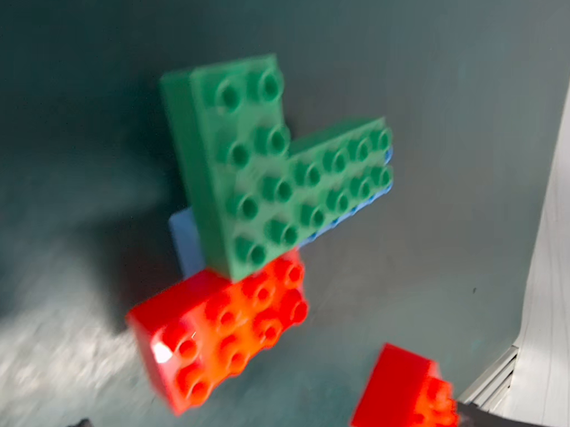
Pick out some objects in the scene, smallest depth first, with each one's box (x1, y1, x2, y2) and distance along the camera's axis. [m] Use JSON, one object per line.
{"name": "green toy brick", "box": [162, 55, 391, 281], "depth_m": 0.118}
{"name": "red toy brick", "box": [126, 251, 308, 415], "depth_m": 0.118}
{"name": "blue toy brick", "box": [169, 149, 393, 278], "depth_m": 0.145}

